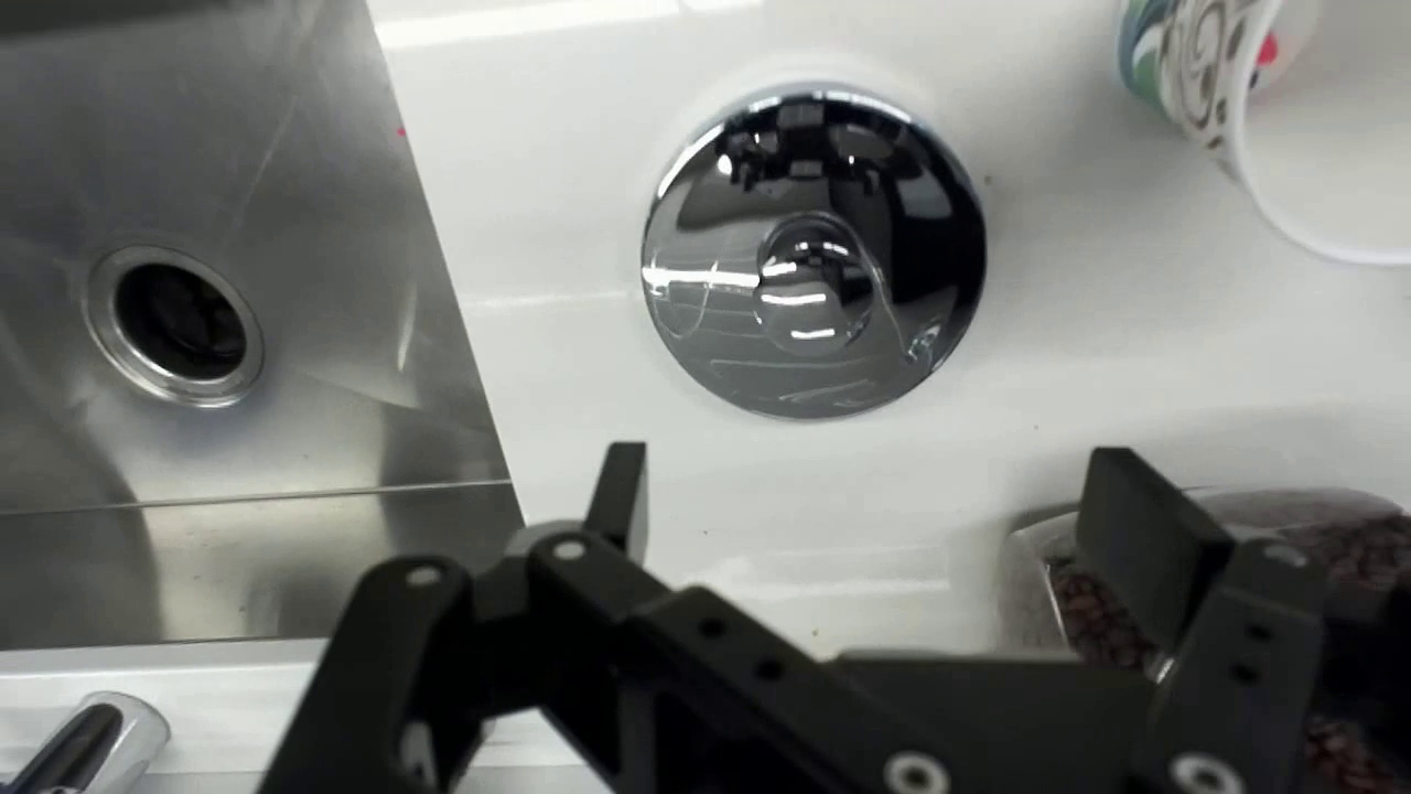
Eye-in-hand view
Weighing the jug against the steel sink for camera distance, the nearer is the jug.
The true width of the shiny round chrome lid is 12.2 cm.
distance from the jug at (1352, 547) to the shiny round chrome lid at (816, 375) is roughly 18.8 cm
